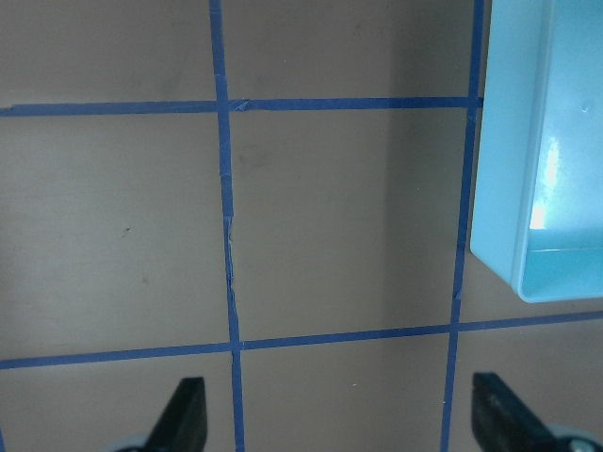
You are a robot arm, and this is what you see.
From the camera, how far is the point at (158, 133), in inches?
15.5 inches
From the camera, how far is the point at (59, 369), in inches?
17.3 inches
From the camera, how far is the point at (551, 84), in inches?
16.9 inches
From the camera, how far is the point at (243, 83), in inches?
15.4 inches
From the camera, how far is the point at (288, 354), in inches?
18.5 inches
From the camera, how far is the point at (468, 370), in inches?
20.0 inches
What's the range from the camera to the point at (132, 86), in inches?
15.0 inches
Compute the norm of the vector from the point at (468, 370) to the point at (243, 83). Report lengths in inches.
15.8 inches
